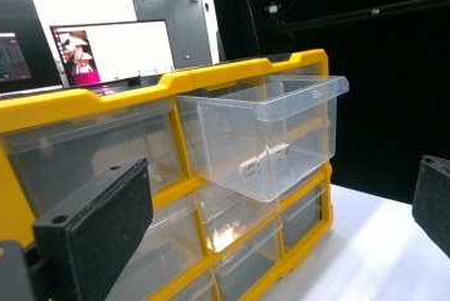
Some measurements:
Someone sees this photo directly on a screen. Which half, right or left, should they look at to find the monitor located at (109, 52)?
Left.
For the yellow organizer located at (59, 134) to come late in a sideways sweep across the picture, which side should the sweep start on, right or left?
Right.
